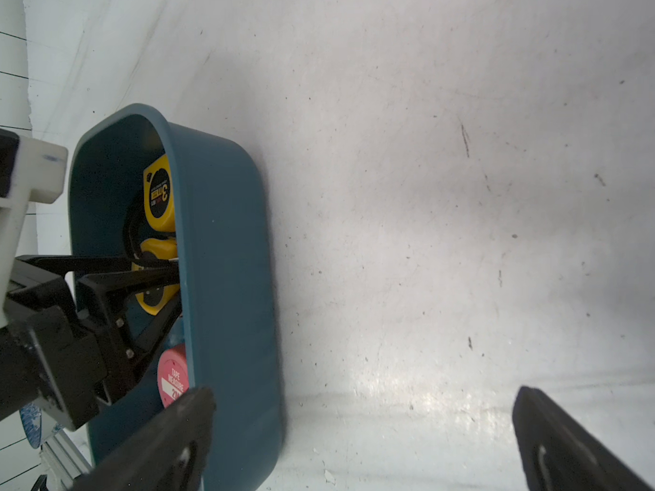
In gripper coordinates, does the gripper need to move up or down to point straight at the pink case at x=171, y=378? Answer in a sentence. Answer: Move the gripper down.
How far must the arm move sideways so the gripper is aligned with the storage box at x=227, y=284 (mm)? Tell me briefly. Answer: Maybe 75 mm left.
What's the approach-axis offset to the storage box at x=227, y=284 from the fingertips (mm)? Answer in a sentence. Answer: I'd say 77 mm.
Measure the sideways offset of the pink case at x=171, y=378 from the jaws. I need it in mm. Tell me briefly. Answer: 151 mm left.
